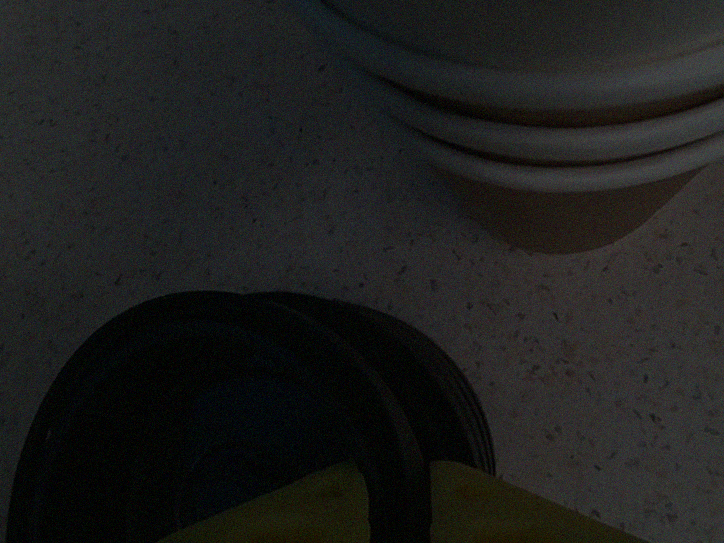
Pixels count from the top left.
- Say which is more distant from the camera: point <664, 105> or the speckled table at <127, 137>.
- the speckled table at <127, 137>
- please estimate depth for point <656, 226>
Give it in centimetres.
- about 15.5 cm
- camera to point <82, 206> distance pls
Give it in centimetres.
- about 22.7 cm
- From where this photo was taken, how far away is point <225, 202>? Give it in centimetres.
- about 20.5 cm
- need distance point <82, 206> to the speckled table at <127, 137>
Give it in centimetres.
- about 3.3 cm
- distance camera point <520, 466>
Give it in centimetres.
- about 15.2 cm
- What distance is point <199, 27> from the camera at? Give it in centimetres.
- about 23.0 cm
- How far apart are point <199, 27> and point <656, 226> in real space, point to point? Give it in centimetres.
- about 19.0 cm
